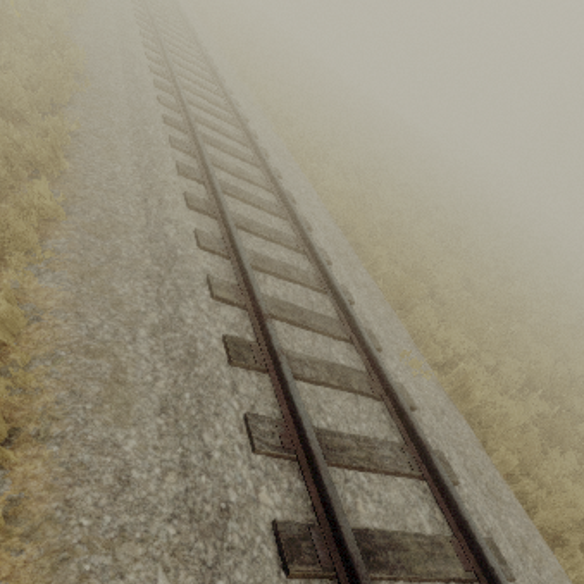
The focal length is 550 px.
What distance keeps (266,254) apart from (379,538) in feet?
15.0

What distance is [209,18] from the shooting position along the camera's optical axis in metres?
29.7

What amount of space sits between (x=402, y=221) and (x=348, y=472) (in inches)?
450

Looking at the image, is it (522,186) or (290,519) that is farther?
(522,186)

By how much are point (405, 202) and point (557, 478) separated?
37.2 ft

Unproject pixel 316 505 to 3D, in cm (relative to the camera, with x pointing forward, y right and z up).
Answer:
(416, 19, -168)

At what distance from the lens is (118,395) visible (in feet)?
14.4

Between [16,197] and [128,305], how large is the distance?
6.20ft

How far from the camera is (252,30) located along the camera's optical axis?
113 feet

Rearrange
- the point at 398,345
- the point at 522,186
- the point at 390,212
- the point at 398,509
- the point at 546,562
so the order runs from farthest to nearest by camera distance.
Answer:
the point at 522,186 → the point at 390,212 → the point at 398,345 → the point at 546,562 → the point at 398,509

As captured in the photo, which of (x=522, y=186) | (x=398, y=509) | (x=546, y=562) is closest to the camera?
(x=398, y=509)

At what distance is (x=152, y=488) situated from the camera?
12.5 ft

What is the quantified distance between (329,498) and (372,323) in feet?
13.8

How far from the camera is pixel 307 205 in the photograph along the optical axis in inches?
456

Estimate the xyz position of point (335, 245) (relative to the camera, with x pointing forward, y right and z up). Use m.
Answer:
(10.45, 0.82, 0.83)

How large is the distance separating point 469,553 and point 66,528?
3.37 m

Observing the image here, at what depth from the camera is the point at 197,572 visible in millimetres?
3428

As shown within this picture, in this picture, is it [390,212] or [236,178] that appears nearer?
[236,178]

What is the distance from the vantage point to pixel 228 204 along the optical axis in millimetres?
8735

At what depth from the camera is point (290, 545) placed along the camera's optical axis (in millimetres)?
3732

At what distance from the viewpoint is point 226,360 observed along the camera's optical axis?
17.3ft

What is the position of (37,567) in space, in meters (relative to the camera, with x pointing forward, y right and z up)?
(3.05, -1.46, -1.58)

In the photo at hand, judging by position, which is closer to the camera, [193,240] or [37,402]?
[37,402]
